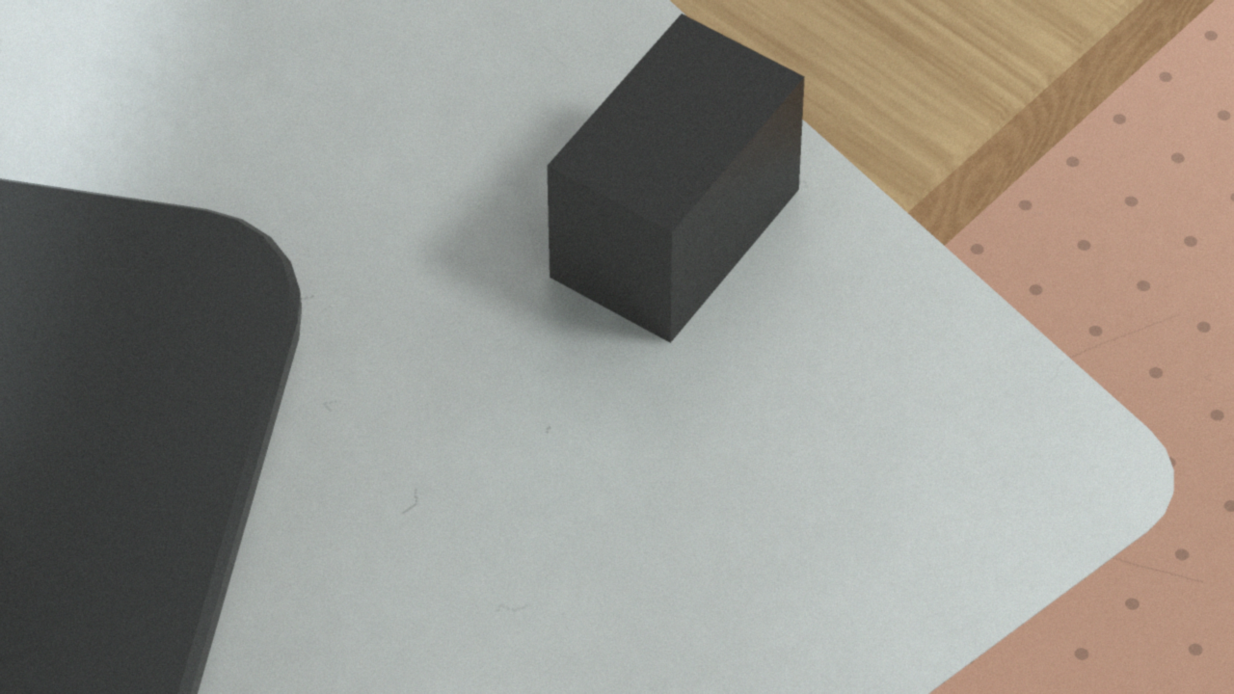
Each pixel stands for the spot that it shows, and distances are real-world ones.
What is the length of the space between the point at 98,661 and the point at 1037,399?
0.663ft

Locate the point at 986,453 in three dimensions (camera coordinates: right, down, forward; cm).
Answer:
(7.6, 2.2, 92.6)

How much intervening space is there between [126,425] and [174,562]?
0.04 metres

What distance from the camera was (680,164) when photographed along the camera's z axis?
3.029 ft

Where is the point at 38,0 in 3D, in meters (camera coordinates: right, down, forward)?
(-0.128, -0.077, 1.000)

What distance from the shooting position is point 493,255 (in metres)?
0.96

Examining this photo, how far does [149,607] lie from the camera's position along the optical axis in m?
0.89

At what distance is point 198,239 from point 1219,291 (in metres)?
0.93

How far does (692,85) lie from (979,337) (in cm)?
8.0

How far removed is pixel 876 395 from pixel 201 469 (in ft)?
0.46

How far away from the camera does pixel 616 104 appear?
3.060 feet

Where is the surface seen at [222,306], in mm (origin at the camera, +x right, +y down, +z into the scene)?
(-82, -9, 937)

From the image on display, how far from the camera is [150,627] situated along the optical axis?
35.03 inches

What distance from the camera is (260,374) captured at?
0.93 metres

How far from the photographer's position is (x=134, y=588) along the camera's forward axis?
89.5 cm

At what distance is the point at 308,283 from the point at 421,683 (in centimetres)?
10.3

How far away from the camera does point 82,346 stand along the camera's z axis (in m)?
0.93

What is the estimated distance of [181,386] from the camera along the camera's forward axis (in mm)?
925
